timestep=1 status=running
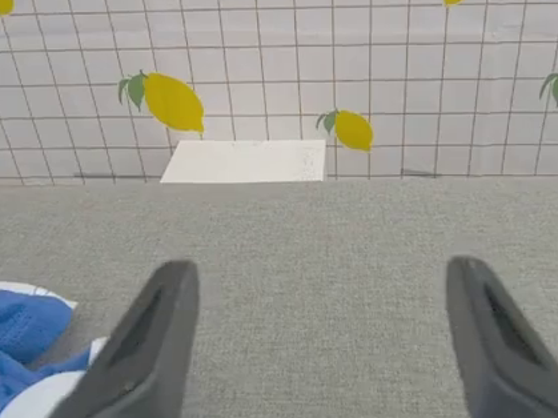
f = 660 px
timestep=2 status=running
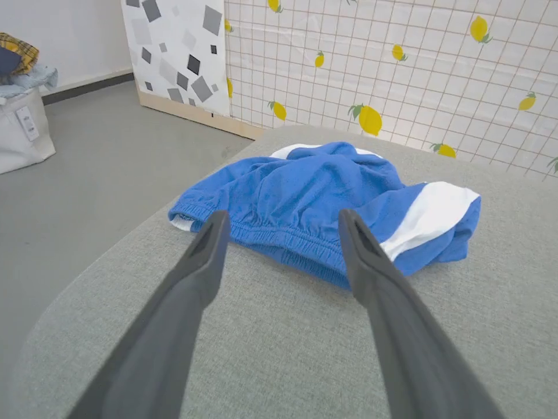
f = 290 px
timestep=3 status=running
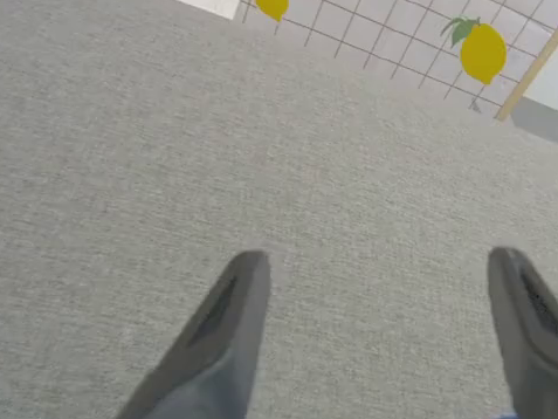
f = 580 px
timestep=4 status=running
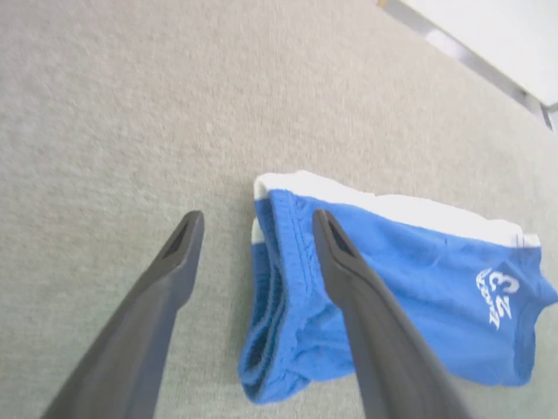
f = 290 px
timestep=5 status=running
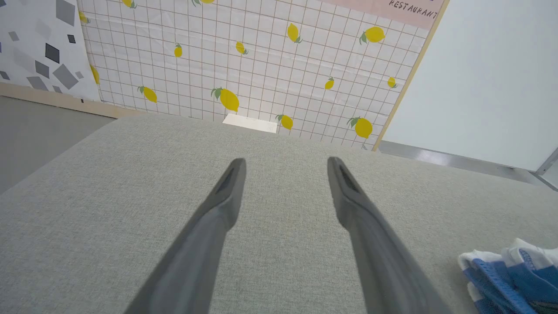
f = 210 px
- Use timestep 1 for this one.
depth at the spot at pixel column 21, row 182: 1.040 meters.
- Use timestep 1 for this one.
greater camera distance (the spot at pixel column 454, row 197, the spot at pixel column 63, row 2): The spot at pixel column 63, row 2.
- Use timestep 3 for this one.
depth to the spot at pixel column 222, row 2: 0.821 meters.
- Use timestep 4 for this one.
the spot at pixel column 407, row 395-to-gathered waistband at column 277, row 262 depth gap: 0.103 meters.
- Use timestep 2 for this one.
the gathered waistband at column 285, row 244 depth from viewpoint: 0.222 meters.
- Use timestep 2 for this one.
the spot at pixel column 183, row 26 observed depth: 1.051 meters.
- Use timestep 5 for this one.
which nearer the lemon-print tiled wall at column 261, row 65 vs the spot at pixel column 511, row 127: The lemon-print tiled wall at column 261, row 65.
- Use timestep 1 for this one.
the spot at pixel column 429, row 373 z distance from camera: 0.274 meters.
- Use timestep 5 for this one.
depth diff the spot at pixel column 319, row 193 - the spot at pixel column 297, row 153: -0.086 meters.
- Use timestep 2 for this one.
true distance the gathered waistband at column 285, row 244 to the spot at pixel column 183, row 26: 1.168 meters.
